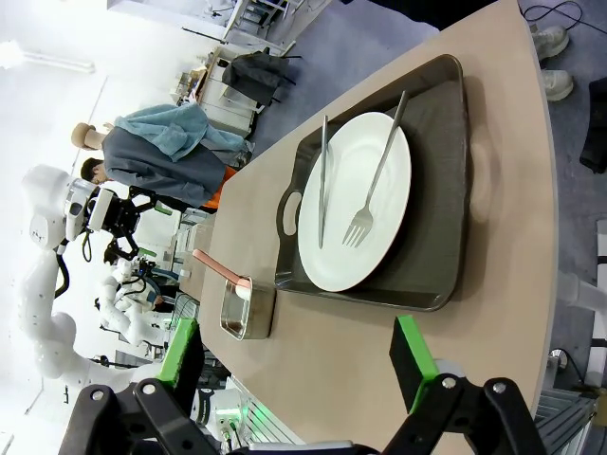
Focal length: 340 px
**Which one is more in the foreground, the point at x=22, y=348 or the point at x=263, y=194?**
The point at x=263, y=194.

**In terms of distance from the camera, by what margin does the point at x=575, y=370 exceed the point at x=416, y=310? (Unit: m)**
0.43 meters.

**For the point at x=101, y=71 and the point at x=222, y=205, whose distance to the camera is larger?**
The point at x=101, y=71.

**what is distance of the point at x=62, y=35 to the camera
(Unit: m)**
3.34 meters.

